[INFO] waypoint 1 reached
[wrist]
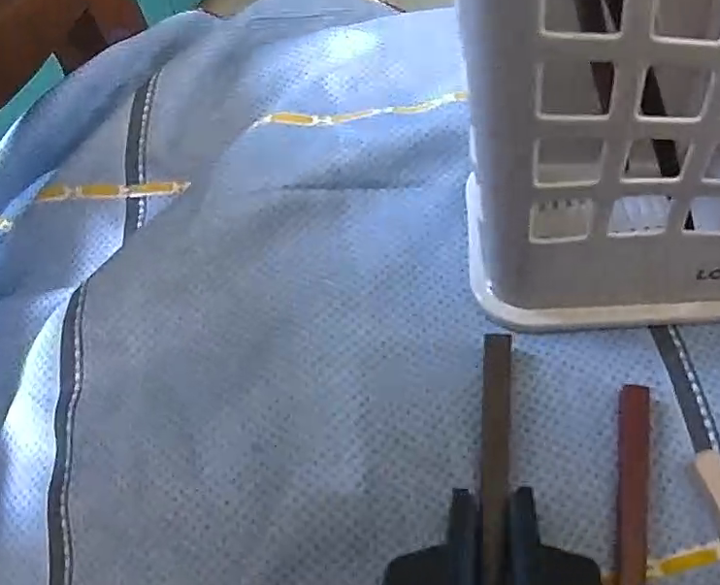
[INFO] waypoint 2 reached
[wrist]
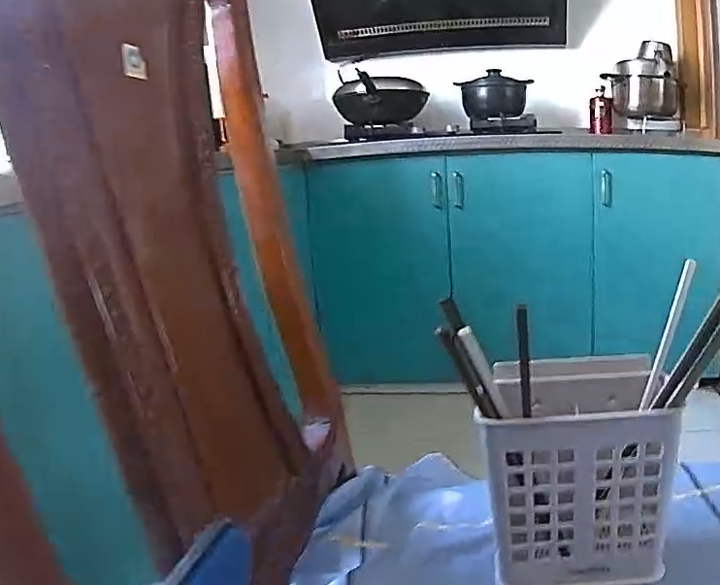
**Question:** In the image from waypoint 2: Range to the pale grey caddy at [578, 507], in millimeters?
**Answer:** 374

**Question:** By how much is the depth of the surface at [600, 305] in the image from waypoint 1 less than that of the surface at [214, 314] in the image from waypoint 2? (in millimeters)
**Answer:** 247

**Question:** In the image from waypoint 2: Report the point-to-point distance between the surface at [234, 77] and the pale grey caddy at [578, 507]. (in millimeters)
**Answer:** 439

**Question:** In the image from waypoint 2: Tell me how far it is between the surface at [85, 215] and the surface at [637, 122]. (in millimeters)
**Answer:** 1996

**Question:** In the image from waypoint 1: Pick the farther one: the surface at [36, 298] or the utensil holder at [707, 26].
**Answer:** surface at [36, 298]

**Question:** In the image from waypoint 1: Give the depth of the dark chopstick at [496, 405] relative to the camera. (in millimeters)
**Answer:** 132

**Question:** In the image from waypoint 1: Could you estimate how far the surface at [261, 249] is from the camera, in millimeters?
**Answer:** 169

